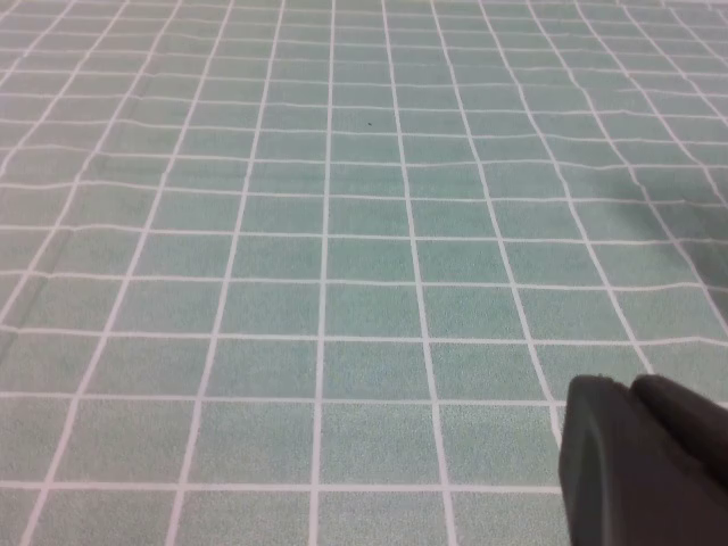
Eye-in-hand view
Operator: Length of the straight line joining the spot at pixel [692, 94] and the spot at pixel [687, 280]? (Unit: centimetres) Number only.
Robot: 22.2
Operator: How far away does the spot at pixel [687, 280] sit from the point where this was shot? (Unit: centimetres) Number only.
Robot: 34.3
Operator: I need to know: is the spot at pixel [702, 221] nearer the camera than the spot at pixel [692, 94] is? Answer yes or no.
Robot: Yes.
